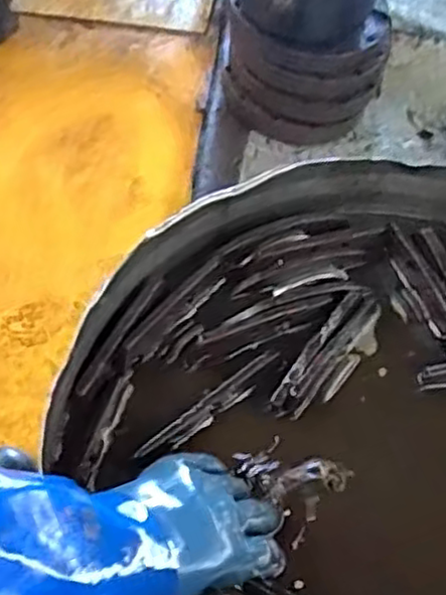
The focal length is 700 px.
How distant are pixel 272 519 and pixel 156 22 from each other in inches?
47.00

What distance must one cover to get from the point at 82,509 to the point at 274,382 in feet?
0.80

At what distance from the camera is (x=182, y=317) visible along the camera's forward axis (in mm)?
641

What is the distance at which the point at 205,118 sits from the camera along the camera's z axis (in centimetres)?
129.9

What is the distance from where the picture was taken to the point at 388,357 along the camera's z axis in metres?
0.63

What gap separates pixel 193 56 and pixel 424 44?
422 mm

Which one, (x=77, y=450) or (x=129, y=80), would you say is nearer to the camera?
(x=77, y=450)

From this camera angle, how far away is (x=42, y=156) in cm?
127.3

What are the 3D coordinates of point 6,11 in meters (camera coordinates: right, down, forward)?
(-0.410, -0.524, 1.431)

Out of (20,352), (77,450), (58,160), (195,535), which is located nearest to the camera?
(195,535)

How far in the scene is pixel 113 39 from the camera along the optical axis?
4.734ft

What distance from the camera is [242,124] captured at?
49.60 inches

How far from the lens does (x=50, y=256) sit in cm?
114.5

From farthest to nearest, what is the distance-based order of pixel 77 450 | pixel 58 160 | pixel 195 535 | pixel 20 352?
pixel 58 160 → pixel 20 352 → pixel 77 450 → pixel 195 535

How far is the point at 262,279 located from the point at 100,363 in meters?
0.18

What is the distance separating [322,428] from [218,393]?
0.09 metres

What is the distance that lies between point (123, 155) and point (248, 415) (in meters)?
0.78

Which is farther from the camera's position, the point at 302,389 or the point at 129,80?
the point at 129,80

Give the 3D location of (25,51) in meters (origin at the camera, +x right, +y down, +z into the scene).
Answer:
(-0.375, -0.451, 1.424)

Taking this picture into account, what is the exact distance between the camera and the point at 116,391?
0.58 metres

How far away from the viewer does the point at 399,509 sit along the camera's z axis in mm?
558

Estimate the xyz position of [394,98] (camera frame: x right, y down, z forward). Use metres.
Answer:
(0.305, -0.344, 1.352)
